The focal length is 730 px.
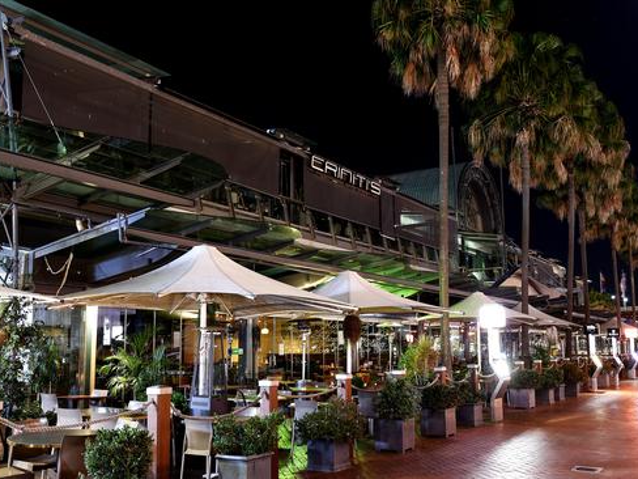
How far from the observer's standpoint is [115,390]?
45.9 feet

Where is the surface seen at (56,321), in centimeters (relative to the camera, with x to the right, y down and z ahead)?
(-565, 176, 1573)

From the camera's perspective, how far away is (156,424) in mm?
8516

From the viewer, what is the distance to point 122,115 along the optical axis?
15826 mm

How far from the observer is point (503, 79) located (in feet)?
79.8

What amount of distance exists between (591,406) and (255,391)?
36.8 feet

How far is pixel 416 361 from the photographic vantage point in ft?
54.9

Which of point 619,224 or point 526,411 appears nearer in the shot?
point 526,411

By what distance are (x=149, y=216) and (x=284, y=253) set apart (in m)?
5.77

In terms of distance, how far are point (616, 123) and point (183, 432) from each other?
28715 millimetres

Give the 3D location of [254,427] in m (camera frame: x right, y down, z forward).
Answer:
(-0.79, 2.28, 8.91)

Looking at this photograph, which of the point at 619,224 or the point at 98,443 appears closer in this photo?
the point at 98,443

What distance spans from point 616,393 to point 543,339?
94.2 ft

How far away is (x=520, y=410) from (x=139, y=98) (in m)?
12.9

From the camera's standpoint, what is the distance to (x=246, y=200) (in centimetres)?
1937

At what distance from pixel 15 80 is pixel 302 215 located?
10.2 m

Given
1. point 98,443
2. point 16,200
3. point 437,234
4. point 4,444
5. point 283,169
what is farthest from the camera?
point 437,234

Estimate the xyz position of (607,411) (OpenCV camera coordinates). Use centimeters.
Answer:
(749, 447, 1927)

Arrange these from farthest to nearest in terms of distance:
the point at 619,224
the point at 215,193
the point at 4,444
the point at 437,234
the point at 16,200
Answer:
the point at 619,224, the point at 437,234, the point at 215,193, the point at 16,200, the point at 4,444

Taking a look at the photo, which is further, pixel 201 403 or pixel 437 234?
pixel 437 234

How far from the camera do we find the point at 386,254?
25.4m

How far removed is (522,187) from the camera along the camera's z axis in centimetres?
2613

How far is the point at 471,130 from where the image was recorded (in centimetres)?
2526
